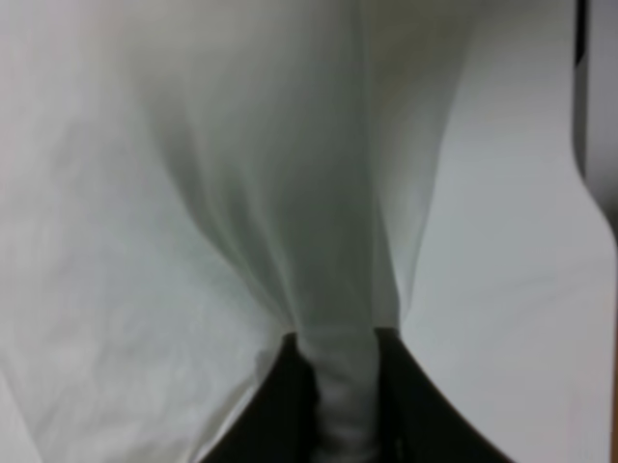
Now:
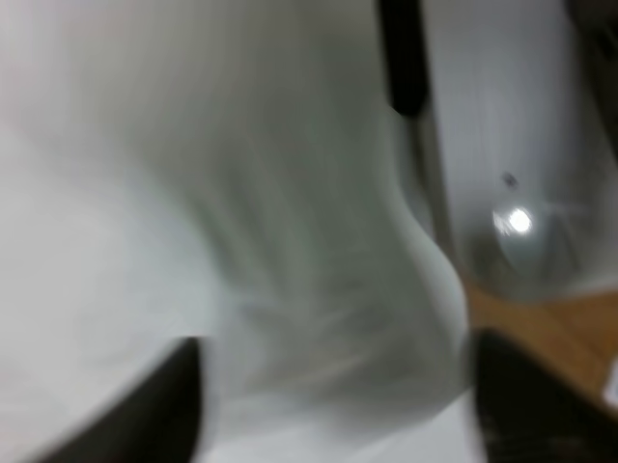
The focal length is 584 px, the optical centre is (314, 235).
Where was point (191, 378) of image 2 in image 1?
on the gripper
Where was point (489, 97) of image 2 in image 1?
out of view
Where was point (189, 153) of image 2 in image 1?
[401, 105]
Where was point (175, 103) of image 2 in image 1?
[395, 55]
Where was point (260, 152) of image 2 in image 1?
[466, 110]
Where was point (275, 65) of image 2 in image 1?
[494, 23]
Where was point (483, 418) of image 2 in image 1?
on the gripper
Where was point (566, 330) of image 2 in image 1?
out of view
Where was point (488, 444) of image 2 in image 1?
on the gripper
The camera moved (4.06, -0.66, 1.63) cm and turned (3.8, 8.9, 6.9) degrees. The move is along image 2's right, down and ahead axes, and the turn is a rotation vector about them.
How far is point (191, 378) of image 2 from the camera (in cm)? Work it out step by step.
Match in image 1: it moves with the camera, so can't triangulate
Depth ≈ 10.6 cm
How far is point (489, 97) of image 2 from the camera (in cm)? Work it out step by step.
Match in image 1: out of view, so can't triangulate
Depth ≈ 27.3 cm
